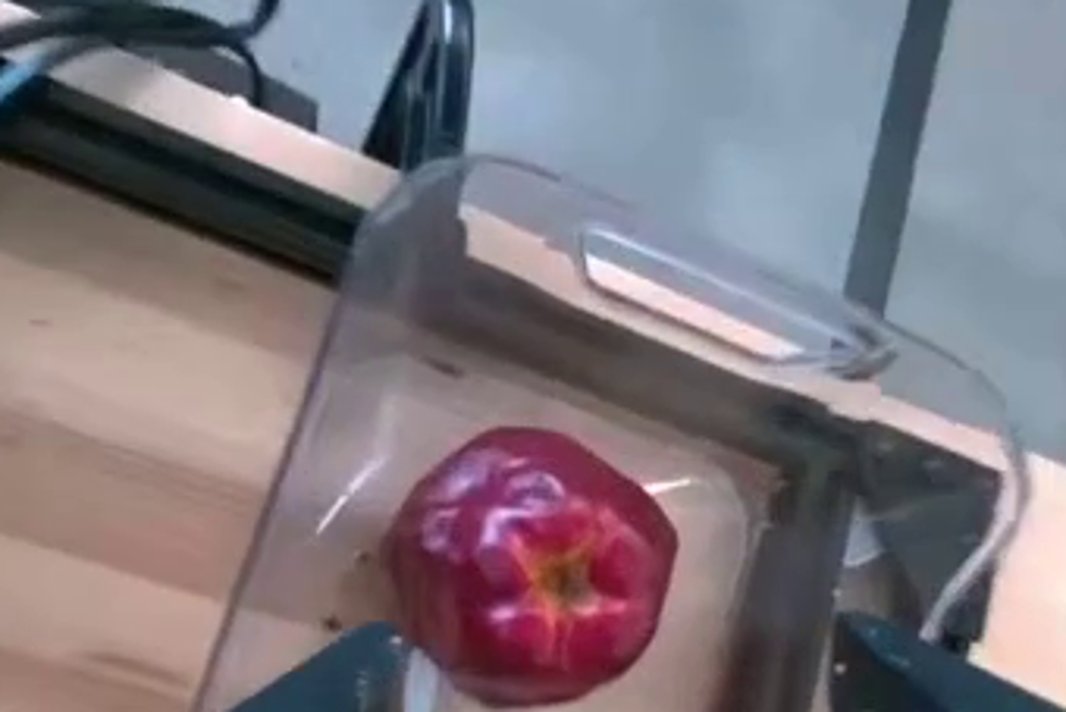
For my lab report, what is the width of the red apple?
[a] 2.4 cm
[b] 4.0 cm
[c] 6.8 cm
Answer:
[c]
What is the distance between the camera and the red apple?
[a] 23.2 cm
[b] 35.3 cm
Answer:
[a]
